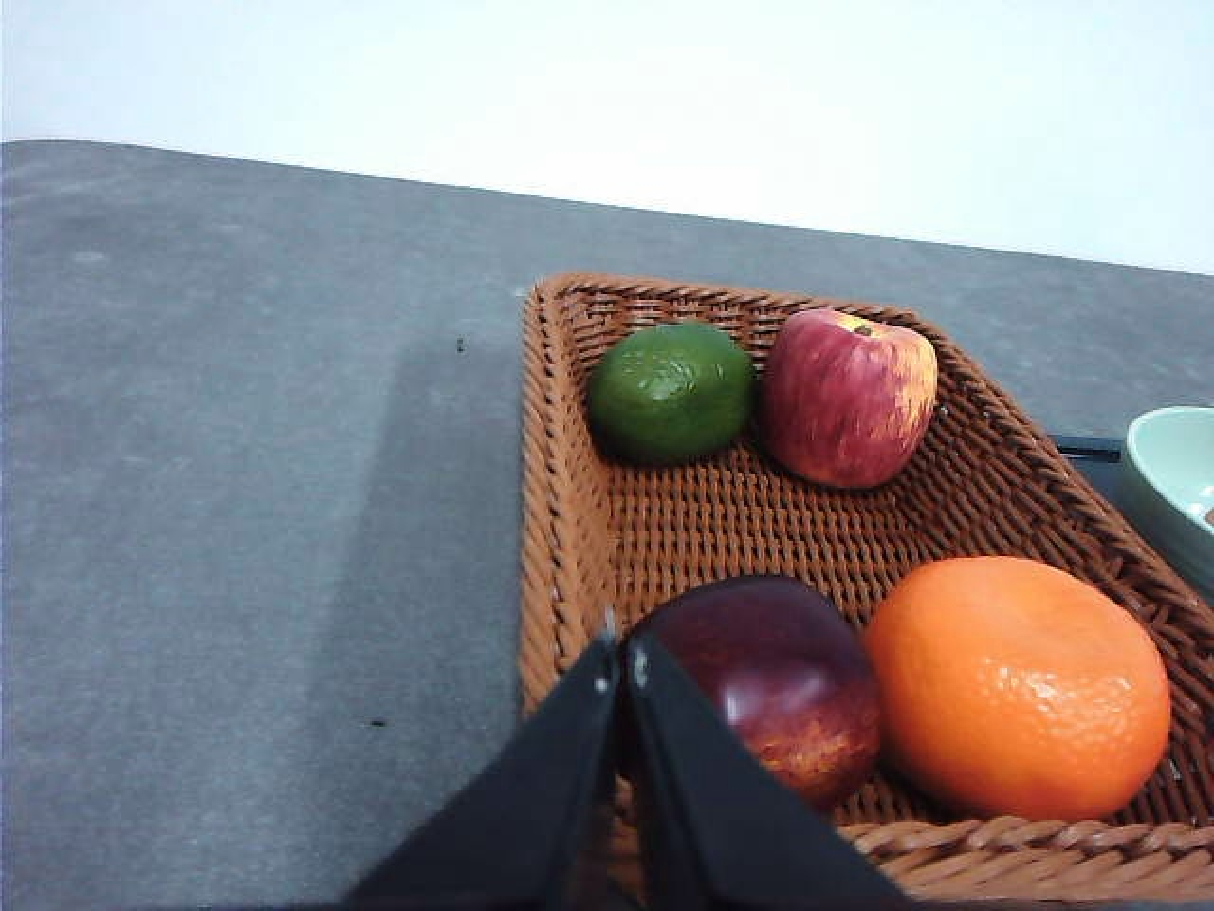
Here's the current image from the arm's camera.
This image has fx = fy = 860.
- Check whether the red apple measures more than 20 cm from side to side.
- no
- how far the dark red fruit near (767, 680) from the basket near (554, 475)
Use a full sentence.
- Going straight from the dark red fruit to the basket covers 9.3 cm.
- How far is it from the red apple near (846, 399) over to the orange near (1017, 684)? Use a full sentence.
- The distance separating the red apple and the orange is roughly 14.7 cm.
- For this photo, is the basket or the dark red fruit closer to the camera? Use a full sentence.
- Of the basket and the dark red fruit, the shallower in depth is the dark red fruit.
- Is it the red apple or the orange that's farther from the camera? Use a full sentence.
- Of the pair the red apple and the orange, the one farther out is the red apple.
